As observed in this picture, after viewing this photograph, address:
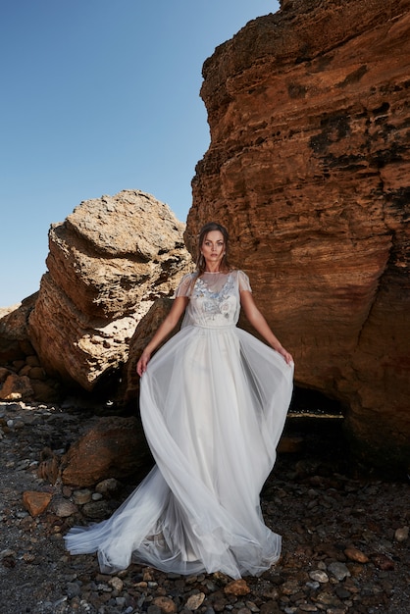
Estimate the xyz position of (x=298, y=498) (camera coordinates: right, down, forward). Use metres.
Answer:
(1.01, 2.06, 4.62)

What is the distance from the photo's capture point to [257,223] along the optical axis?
4.94 m

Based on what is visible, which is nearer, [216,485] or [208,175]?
[216,485]

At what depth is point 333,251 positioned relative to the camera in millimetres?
4590

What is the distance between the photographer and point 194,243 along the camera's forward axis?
239 inches

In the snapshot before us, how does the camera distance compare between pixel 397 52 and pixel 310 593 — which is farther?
pixel 397 52

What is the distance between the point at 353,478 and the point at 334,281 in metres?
2.32

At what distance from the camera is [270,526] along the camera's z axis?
407cm

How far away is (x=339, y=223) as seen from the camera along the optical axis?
4.46 m

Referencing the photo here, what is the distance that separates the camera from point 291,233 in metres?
4.74

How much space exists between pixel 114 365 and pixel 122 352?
30 centimetres

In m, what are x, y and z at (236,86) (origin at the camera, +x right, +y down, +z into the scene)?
(0.36, -2.45, 4.79)

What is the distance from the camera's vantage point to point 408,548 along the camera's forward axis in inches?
141

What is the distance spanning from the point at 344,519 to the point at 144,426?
6.96 ft

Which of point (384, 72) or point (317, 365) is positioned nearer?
point (384, 72)

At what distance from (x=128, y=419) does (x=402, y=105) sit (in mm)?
4597

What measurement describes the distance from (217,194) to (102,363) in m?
4.40

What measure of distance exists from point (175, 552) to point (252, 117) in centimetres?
439

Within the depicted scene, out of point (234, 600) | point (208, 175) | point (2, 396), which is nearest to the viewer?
point (234, 600)

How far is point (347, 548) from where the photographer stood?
3.57m

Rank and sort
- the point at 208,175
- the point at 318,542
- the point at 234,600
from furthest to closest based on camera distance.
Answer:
1. the point at 208,175
2. the point at 318,542
3. the point at 234,600

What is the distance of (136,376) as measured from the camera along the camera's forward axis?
7.23 meters

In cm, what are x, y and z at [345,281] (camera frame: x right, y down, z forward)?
(151, -28, 462)
